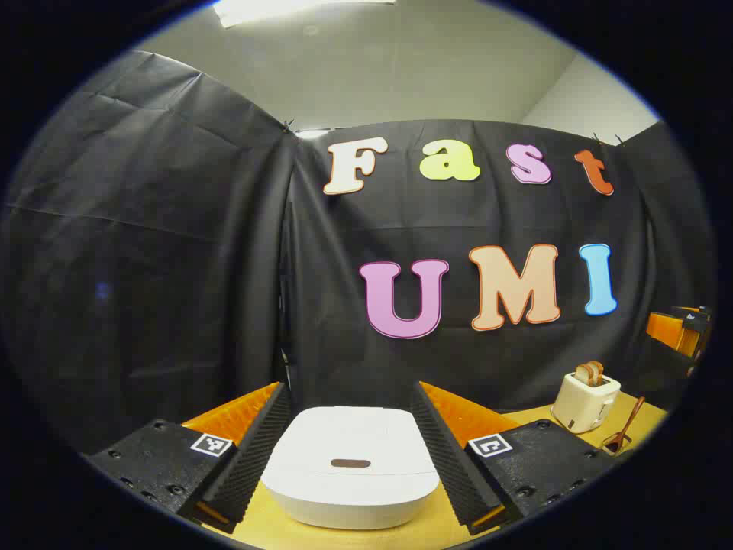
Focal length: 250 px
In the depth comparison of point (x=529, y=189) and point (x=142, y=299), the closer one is point (x=142, y=299).
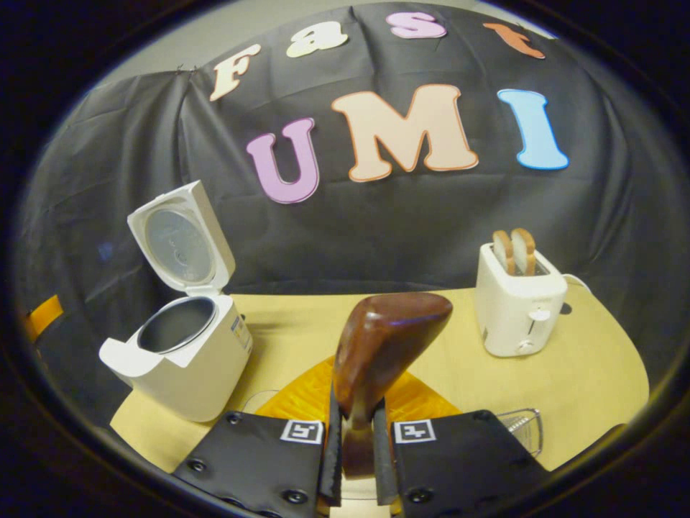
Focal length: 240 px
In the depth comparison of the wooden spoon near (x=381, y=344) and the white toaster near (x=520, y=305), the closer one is the wooden spoon.
